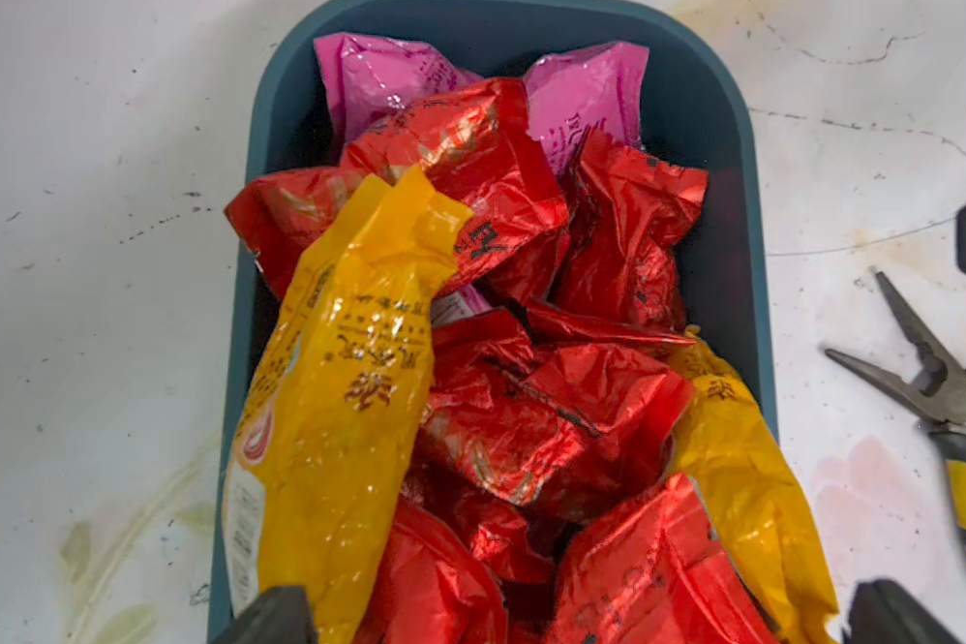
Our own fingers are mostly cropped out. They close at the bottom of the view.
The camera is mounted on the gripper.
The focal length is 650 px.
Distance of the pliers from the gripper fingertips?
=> 24.8 cm
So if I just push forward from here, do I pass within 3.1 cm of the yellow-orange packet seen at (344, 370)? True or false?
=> False
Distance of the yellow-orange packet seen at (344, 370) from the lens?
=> 14.1 cm
